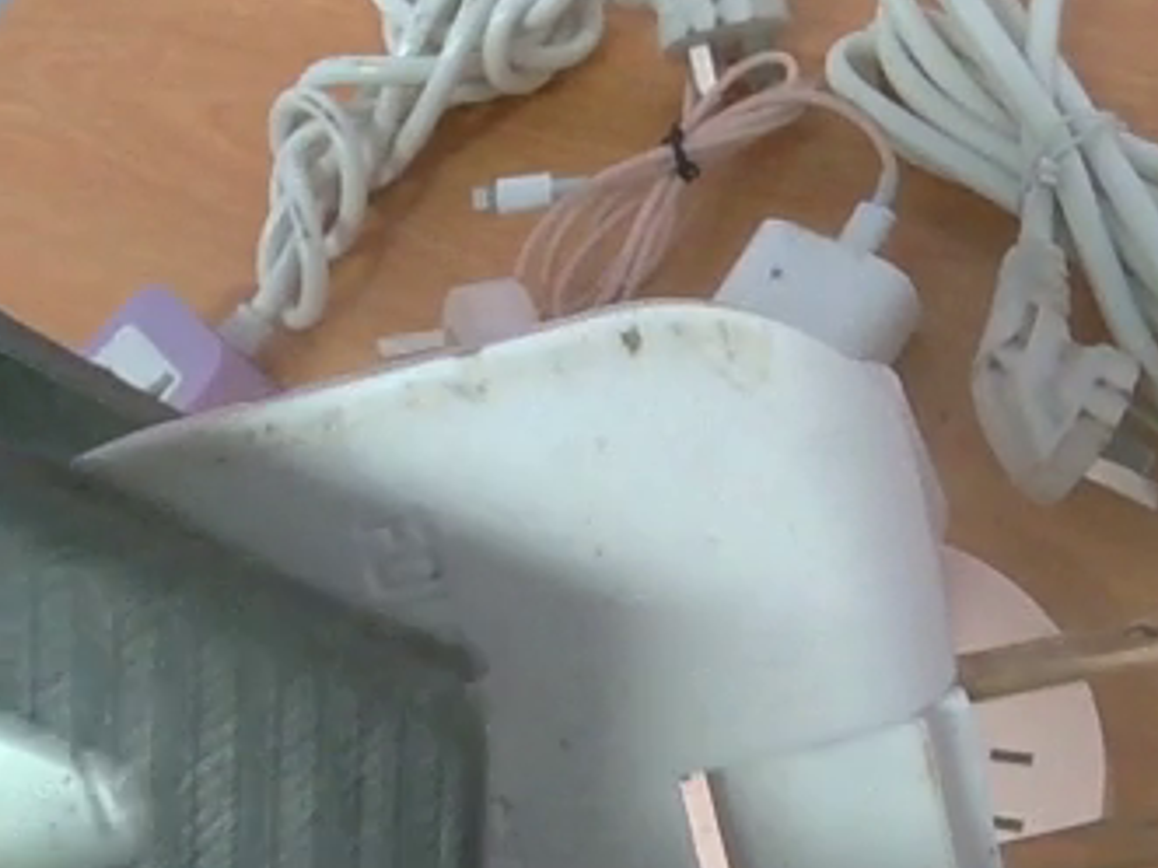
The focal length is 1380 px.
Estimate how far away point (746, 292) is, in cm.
31.7
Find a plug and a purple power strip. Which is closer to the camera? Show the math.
Plug: pixel (795, 278), depth ~ 31.3 cm
Purple power strip: pixel (159, 348), depth ~ 38.5 cm
Comparison: 31.3 < 38.5
Closer: plug
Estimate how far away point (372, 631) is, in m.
0.06
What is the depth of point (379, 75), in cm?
38.0
